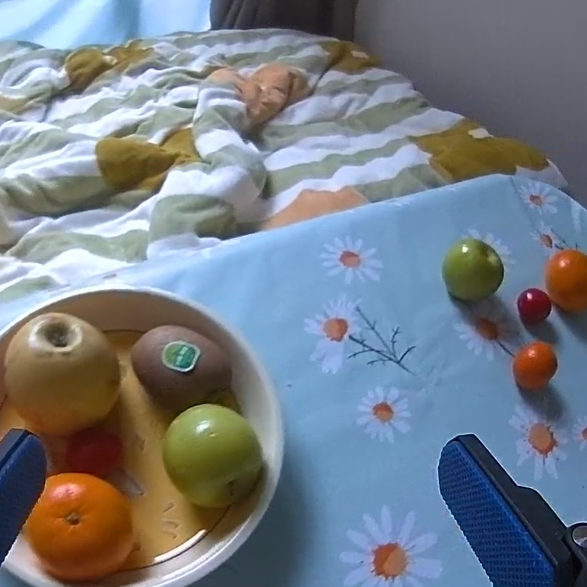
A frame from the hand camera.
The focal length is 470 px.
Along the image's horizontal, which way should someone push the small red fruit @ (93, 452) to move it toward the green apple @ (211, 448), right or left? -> Right
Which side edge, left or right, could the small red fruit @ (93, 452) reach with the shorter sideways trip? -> Left
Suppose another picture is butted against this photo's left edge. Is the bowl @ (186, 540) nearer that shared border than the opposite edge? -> Yes
